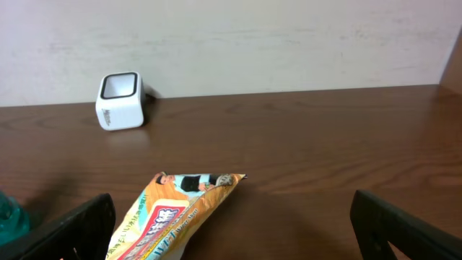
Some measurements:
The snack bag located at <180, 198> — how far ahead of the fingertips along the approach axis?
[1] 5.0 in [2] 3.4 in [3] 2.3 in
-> 1
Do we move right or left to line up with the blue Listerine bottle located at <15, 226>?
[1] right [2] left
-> 2
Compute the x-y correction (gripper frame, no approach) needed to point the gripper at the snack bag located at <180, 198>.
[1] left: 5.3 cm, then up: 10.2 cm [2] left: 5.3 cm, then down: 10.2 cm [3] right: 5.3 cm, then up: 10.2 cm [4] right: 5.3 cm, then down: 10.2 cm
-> 2
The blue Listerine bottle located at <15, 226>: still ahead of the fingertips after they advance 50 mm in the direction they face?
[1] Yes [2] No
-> 1
